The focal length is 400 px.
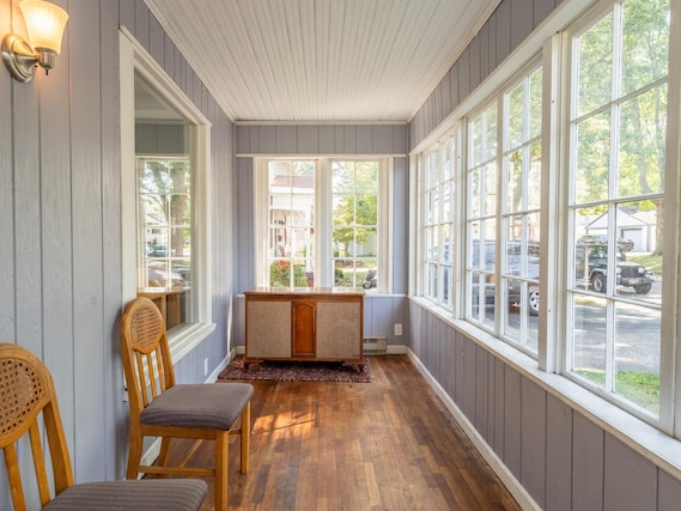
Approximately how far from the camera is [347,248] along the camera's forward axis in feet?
15.1

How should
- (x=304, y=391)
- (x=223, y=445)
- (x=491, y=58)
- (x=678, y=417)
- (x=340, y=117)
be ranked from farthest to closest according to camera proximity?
(x=340, y=117), (x=304, y=391), (x=491, y=58), (x=223, y=445), (x=678, y=417)

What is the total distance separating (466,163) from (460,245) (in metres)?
0.61

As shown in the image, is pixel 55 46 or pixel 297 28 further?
pixel 297 28

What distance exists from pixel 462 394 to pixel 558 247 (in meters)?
1.39

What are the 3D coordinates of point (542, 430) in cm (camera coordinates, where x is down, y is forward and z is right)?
(76, 175, 88)

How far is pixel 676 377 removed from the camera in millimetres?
1199

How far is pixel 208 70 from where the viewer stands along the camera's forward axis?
121 inches

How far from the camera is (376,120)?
4415mm

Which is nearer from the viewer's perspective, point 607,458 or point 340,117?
point 607,458

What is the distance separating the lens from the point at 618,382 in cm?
148

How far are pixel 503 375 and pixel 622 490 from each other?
0.87 metres

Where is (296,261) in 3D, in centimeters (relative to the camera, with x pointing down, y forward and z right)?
(7, 461, -52)

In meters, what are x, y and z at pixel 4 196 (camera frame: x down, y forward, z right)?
(-0.18, 1.18, -1.02)

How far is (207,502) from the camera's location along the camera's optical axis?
1933 mm

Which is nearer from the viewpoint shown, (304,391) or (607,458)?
(607,458)

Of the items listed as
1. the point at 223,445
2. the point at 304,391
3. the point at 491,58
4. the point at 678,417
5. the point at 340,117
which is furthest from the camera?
the point at 340,117

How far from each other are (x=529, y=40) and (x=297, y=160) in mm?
3073

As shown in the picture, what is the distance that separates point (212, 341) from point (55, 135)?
2479mm

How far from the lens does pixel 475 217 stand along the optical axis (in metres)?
2.81

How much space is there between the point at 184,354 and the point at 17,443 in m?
1.37

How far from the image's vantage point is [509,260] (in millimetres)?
2314

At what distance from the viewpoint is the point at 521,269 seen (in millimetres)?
2171
